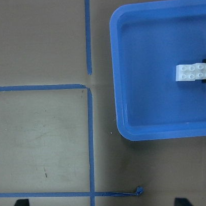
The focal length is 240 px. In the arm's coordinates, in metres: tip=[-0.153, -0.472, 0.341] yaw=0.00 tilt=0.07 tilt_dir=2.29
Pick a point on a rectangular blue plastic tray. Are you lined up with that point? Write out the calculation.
Rectangular blue plastic tray: pixel (150, 110)
Where the gripper would land: (98, 132)
Gap right in the picture ≈ 0.109 m
Gap up in the picture ≈ 0.046 m
Picture right, in the arm's axes = (cos(yaw), sin(yaw)) = (cos(0.00), sin(0.00)) = (1.000, 0.000)
Picture up, in the arm's axes = (-sin(yaw), cos(yaw)) = (0.000, 1.000)
Move = gap right × picture right + gap up × picture up = 0.109 × (1.000, 0.000) + 0.046 × (0.000, 1.000) = (0.109, 0.046) m
Target = tip + move = (-0.153, -0.472) + (0.109, 0.046) = (-0.044, -0.426) m
Distance to move = √(0.109² + 0.046²) = 0.118 m
Lined up (within 0.02 m)? 0.118 ≥ 0.02, so no
